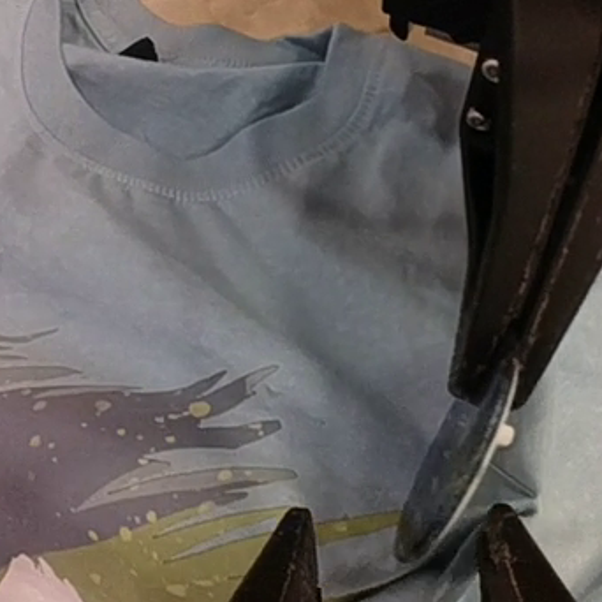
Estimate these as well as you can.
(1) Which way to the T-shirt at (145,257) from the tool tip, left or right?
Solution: left
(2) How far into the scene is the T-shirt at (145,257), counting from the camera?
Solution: 193 millimetres
